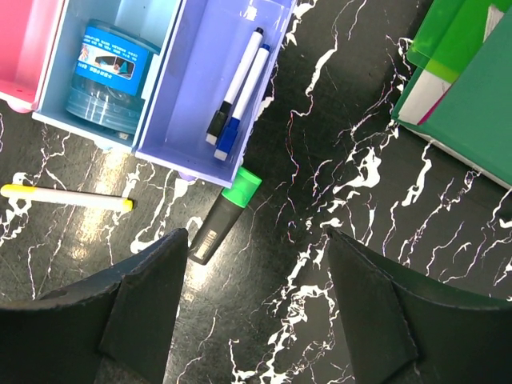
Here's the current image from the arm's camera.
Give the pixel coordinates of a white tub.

I can't see the white tub here.

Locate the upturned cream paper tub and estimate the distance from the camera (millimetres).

No upturned cream paper tub in view, so I can't say.

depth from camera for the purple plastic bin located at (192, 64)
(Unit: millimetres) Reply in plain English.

The depth of the purple plastic bin located at (192, 64) is 288 mm.

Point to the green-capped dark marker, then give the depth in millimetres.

(222, 218), 304 mm

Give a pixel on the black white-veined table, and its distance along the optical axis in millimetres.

(362, 219), 324 mm

